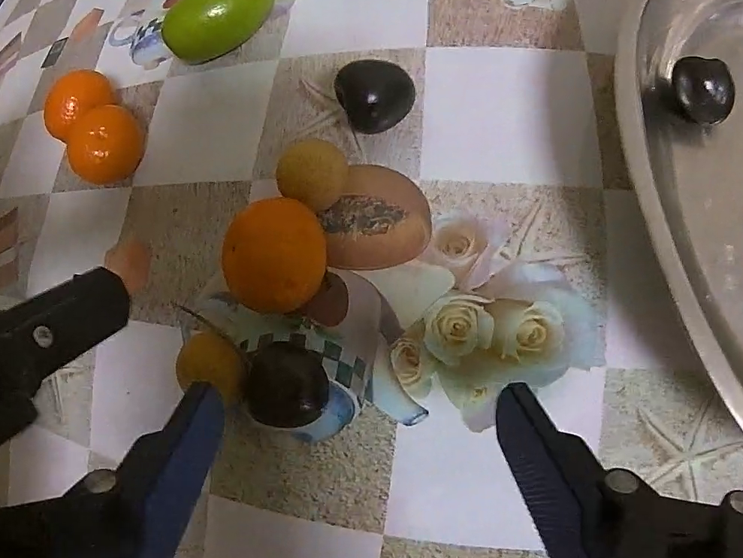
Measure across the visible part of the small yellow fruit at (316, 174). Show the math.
Actual size ≈ 2.4 cm
Edge pixels: (280, 157), (343, 187)
Size in pixels = √((343 - 280)² + (187 - 157)²) = 70 px
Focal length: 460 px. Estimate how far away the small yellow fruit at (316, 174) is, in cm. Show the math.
Depth = focal length · actual size / size in pixels = 460 · 2.4 / 70 = 15.8 cm
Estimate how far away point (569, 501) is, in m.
0.068
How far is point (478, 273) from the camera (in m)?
0.145
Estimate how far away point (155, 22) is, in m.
0.220
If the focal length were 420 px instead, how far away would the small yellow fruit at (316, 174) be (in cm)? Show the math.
Depth = focal length · actual size / size in pixels = 420 · 2.4 / 70 = 14.4 cm
